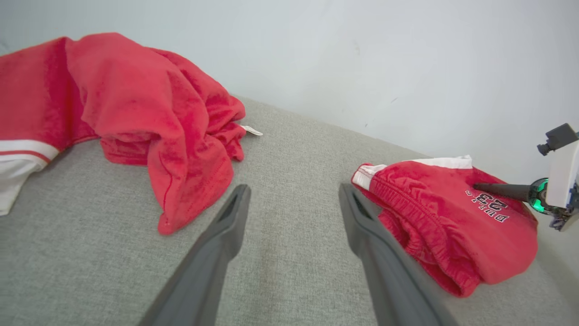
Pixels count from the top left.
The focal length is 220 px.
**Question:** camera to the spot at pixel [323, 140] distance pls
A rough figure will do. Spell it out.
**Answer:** Thirty centimetres.

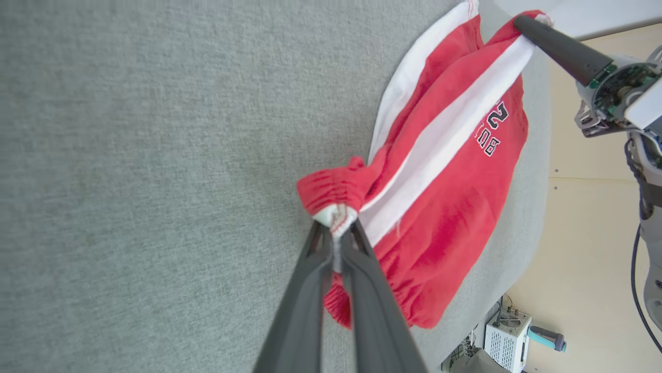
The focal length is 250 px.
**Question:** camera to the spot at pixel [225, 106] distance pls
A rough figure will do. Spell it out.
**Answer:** Eleven centimetres.

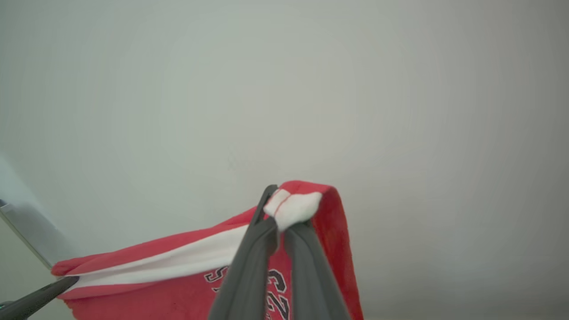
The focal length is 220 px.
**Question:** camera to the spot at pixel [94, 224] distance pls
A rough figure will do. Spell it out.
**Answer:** Seventy-six centimetres.

